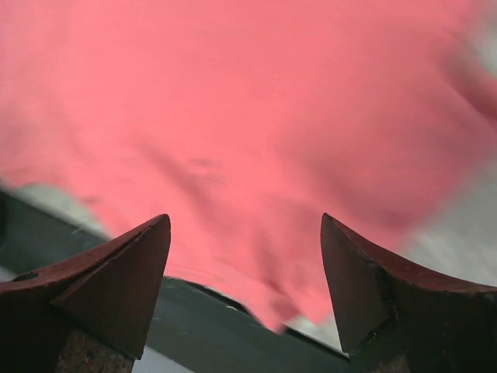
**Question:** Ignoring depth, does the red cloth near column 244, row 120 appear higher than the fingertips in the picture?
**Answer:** yes

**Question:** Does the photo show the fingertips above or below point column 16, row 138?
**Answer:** below

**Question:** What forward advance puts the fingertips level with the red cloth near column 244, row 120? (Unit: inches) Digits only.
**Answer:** 3.7

